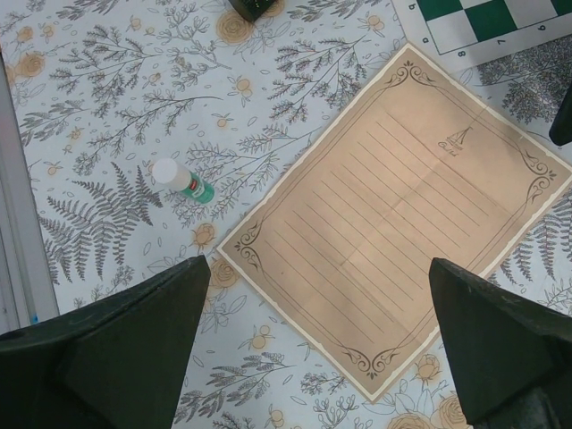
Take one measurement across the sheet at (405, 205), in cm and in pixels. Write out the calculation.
Actual size ≈ 25.1 cm
Edges: (295, 326), (493, 111)
Size in the image = √((493 − 295)² + (326 − 111)²) = 292 px
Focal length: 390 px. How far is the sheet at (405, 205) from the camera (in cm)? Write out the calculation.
Depth = focal length × actual size ÷ size in the image = 390 × 25.1 ÷ 292 = 33.5 cm
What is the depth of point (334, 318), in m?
0.317
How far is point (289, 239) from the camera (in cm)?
33.4
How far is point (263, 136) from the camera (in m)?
0.356
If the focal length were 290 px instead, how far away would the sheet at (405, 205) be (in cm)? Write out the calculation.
Depth = focal length × actual size ÷ size in the image = 290 × 25.1 ÷ 292 = 24.9 cm
